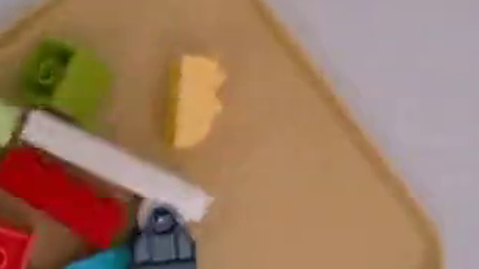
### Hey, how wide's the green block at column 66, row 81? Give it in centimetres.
I'd say 4.4 cm.

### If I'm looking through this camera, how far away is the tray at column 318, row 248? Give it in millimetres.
353 mm from the camera.

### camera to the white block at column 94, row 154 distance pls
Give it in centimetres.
The camera is 29.5 cm from the white block at column 94, row 154.

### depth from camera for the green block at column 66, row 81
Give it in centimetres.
I'd say 30.2 cm.

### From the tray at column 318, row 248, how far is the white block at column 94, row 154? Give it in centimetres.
Looks like 14.5 cm.

